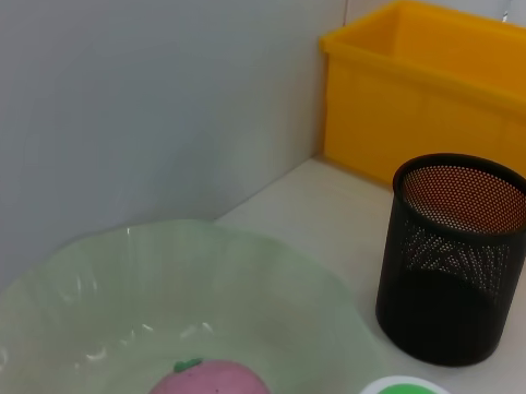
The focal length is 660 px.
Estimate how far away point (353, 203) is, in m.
0.55
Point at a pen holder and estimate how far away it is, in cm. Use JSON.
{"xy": [462, 258], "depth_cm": 36.6}
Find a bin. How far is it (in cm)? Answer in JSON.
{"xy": [466, 88], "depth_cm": 47.9}
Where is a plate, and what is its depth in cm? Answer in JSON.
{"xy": [118, 307], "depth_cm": 40.9}
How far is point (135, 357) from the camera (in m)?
0.40
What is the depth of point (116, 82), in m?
0.39
